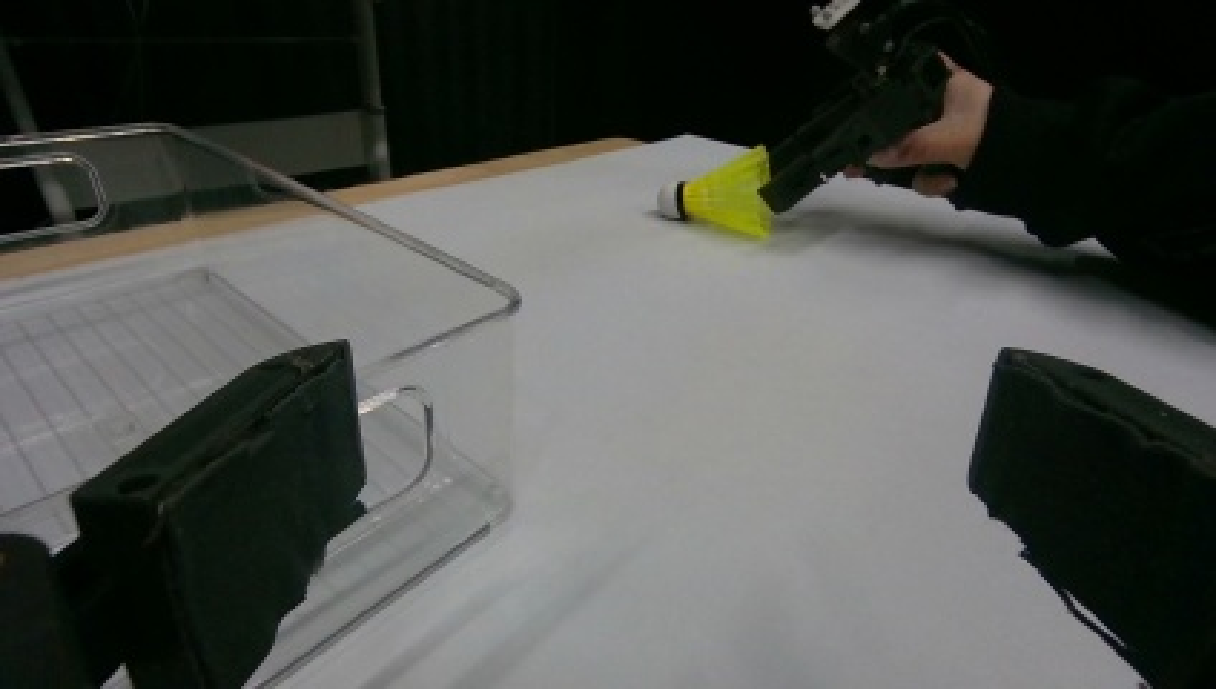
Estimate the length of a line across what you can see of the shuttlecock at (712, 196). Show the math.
Physical span: about 7.2 cm
Opposite edges: (657, 202), (757, 192)
Span in pixels = sqrt((757 - 657)^2 + (202 - 192)^2) = 100 px
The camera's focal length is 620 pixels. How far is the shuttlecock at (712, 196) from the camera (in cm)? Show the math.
Depth = focal length * physical span / span in pixels = 620 * 7.2 / 100 = 44.6 cm
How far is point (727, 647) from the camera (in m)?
0.172
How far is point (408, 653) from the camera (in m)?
0.164
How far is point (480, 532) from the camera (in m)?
0.199
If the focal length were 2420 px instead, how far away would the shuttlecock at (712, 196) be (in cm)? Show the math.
Depth = focal length * physical span / span in pixels = 2420 * 7.2 / 100 = 174.2 cm
